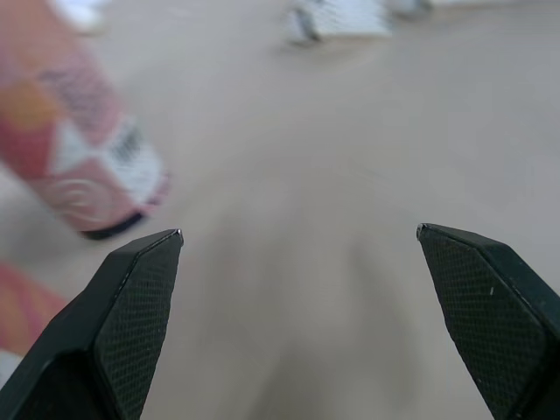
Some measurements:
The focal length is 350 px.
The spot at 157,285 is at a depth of 0.084m.
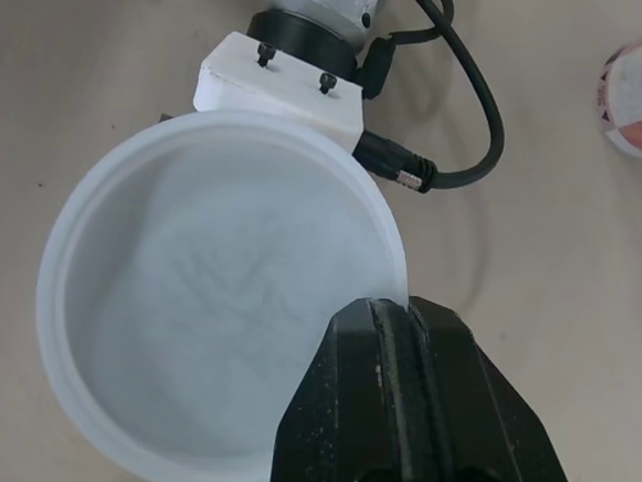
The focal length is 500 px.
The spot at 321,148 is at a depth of 0.098m.
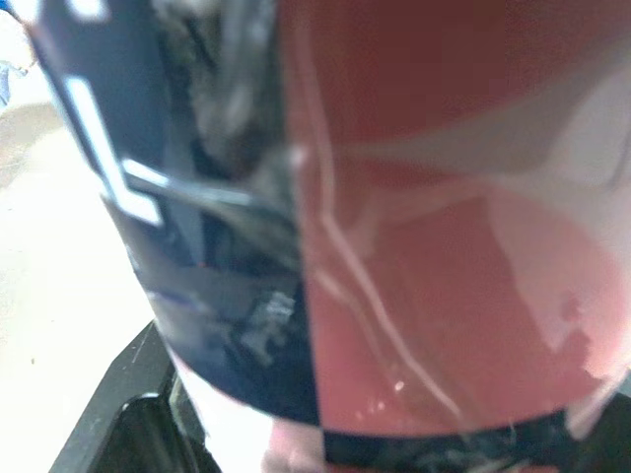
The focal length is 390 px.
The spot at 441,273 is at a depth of 0.038m.
